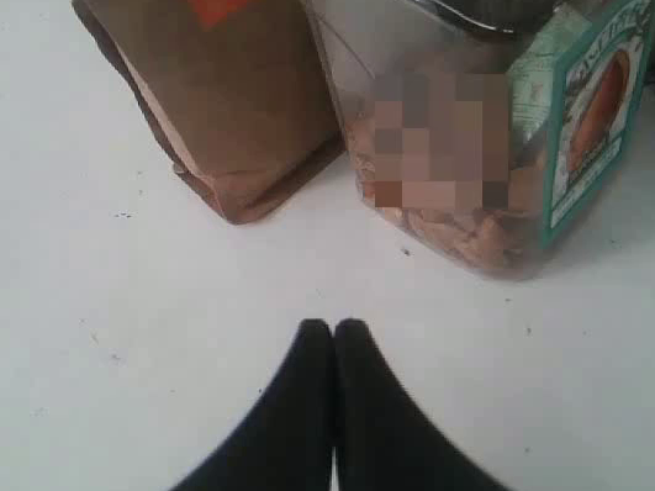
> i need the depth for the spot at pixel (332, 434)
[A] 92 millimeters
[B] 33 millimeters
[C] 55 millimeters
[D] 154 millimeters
A
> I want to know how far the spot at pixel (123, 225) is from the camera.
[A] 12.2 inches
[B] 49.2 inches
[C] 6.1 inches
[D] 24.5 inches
A
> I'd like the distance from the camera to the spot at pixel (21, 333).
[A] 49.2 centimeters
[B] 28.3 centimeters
B
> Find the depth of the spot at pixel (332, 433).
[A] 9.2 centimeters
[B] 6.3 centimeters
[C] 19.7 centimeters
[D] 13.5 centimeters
A
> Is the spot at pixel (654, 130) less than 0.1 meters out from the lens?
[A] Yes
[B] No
B
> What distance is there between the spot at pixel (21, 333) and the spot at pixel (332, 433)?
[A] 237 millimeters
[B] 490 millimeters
A
